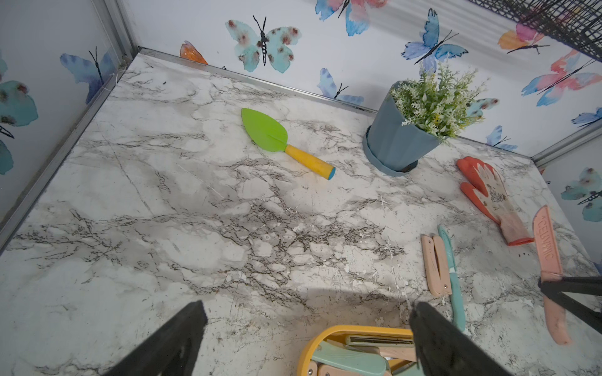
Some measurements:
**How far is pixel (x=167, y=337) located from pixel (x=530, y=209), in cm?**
80.3cm.

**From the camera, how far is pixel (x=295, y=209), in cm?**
36.2cm.

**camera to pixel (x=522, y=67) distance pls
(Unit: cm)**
49.1cm.

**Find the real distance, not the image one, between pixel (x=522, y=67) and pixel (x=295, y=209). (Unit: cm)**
61.8cm.

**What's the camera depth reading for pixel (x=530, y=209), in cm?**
55.4cm.

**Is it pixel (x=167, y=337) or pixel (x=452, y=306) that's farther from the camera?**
Pixel (x=452, y=306).

